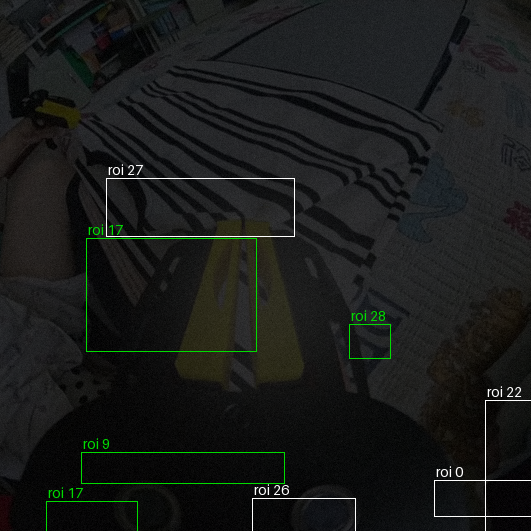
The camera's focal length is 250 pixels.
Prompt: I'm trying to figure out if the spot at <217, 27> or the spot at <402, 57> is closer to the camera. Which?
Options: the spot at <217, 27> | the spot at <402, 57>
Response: the spot at <402, 57>

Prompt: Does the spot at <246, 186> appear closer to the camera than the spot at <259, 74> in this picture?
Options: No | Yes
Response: Yes

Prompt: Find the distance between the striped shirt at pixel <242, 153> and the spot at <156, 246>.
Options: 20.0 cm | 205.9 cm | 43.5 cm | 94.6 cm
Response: 20.0 cm

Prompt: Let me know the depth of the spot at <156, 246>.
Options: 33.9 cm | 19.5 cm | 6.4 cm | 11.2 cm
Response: 33.9 cm

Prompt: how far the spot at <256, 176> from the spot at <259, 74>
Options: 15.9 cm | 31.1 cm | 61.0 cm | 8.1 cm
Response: 31.1 cm

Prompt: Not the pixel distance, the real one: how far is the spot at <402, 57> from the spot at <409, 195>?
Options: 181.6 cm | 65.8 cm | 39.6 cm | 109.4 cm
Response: 39.6 cm

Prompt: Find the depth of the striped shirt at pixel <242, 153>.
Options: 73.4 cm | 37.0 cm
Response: 37.0 cm

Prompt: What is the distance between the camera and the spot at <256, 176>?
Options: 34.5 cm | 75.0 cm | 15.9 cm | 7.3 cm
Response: 34.5 cm

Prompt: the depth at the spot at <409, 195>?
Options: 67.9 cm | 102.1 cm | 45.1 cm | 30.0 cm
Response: 30.0 cm

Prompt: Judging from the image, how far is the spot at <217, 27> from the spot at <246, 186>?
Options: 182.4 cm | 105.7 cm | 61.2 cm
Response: 105.7 cm

